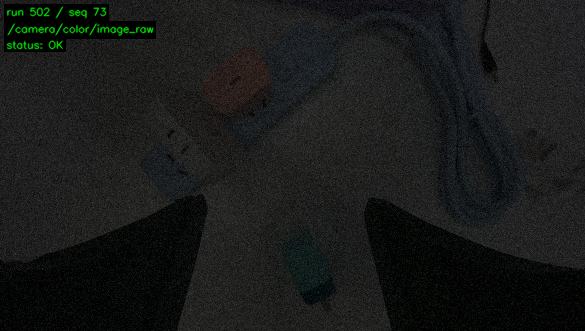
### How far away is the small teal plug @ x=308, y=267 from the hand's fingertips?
Approximately 97 millimeters.

